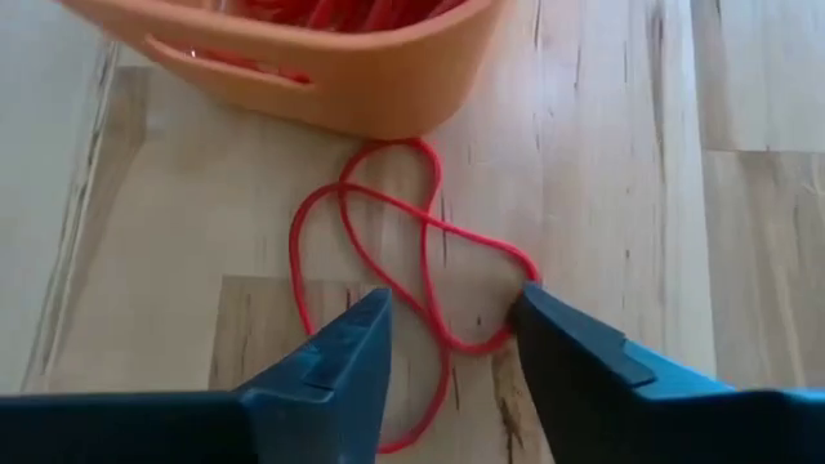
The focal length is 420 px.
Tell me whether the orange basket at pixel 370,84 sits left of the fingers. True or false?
True.
